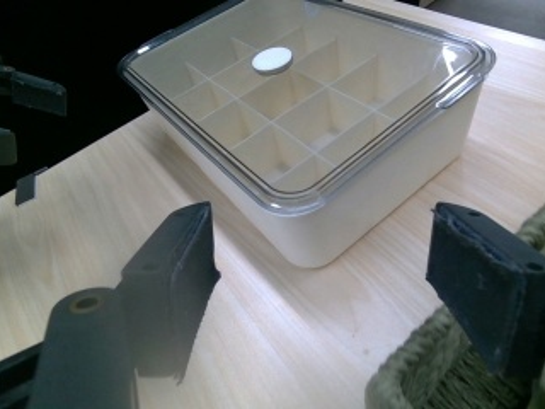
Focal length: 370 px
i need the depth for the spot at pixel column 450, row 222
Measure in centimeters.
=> Roughly 8.8 centimeters.
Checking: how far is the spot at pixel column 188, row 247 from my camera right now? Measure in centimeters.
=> Roughly 8.3 centimeters.
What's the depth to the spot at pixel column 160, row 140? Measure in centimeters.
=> Roughly 41.8 centimeters.
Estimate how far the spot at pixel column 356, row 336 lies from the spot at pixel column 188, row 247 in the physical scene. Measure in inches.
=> Roughly 7.1 inches.
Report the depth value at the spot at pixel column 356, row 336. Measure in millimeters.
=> Roughly 232 millimeters.
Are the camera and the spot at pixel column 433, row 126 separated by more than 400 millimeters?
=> No.
